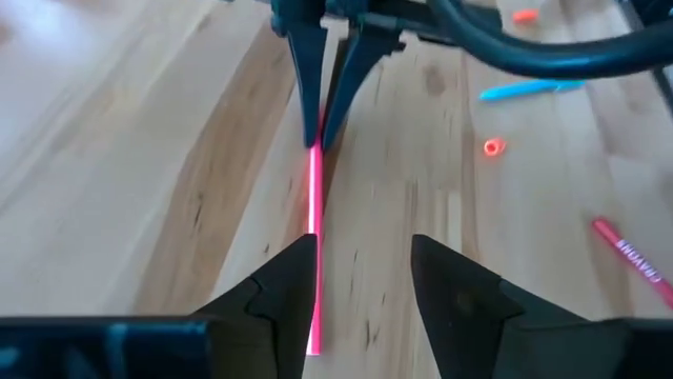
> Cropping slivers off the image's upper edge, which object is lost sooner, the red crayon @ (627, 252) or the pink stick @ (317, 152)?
the pink stick
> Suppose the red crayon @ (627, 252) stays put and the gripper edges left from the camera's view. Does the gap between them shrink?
no
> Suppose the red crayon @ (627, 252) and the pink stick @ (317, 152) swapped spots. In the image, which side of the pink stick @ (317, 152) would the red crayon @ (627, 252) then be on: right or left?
left
